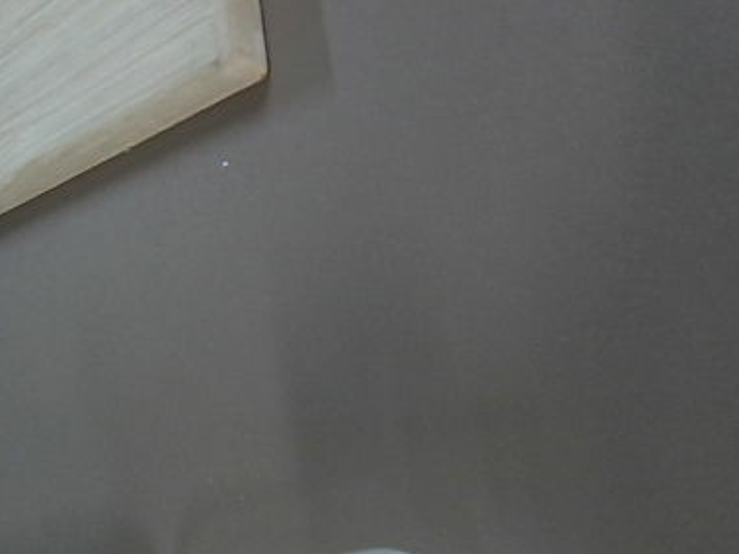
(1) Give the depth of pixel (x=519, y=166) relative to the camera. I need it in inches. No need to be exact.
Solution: Approximately 8 inches
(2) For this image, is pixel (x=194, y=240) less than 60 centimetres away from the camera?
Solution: Yes
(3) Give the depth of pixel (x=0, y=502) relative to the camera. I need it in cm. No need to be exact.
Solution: Approximately 31 centimetres
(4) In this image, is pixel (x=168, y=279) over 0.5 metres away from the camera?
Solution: No
